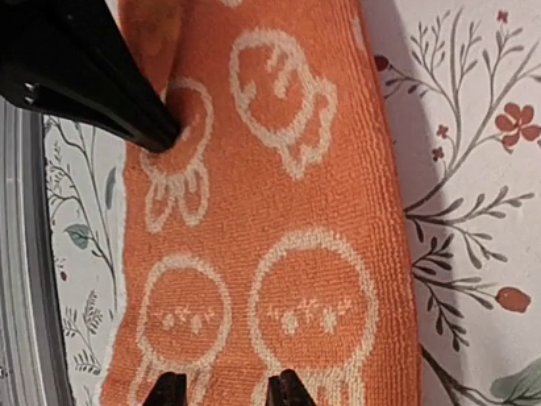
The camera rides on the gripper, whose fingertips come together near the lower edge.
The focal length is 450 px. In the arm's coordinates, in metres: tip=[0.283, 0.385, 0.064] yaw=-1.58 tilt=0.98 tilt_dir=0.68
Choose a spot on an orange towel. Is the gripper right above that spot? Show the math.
Orange towel: at (266, 253)
Where the gripper would land: (323, 358)
Gap right in the image ≈ -0.020 m
Gap up in the image ≈ 0.034 m
Image right, in the arm's axes = (cos(yaw), sin(yaw)) = (cos(-1.58), sin(-1.58)) = (-0.009, -1.000)
Image up, in the arm's axes = (-sin(yaw), cos(yaw)) = (1.000, -0.009)
Move = gap right · image right + gap up · image up = -0.020 · (-0.009, -1.000) + 0.034 · (1.000, -0.009) = (0.034, 0.020) m
Goal = tip + move = (0.283, 0.385) + (0.034, 0.020) = (0.317, 0.405) m
Length of the move = √(0.034² + 0.020²) = 0.039 m
Lined up (within 0.02 m)? 0.039 ≥ 0.02, so no
